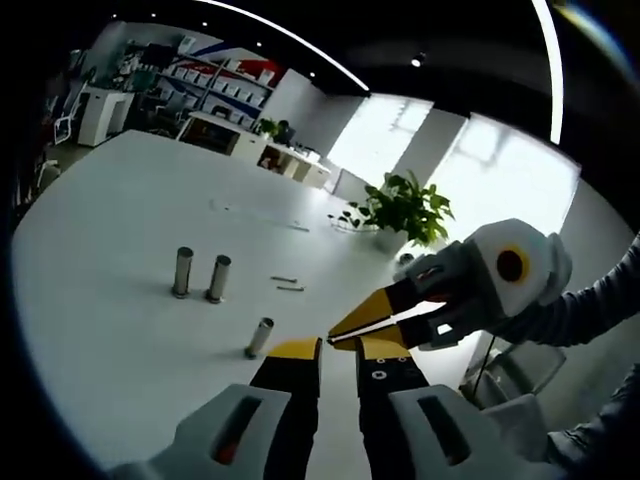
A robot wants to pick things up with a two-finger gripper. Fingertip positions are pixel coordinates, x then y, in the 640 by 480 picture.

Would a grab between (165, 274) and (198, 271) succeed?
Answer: Yes

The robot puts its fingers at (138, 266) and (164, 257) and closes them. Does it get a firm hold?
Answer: No

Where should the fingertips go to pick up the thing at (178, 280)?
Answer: [[166, 269], [198, 275]]

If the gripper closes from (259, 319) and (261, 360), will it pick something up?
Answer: Yes

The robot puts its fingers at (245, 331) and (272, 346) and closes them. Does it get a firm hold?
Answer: Yes

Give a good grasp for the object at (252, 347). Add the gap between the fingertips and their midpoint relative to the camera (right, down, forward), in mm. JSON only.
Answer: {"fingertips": [[243, 329], [274, 347]], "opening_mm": 37, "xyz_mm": [-78, 99, 195]}

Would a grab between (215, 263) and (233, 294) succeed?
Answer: Yes

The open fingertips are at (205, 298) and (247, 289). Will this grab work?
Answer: No

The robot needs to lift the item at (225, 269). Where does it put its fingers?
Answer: [[203, 273], [233, 284]]

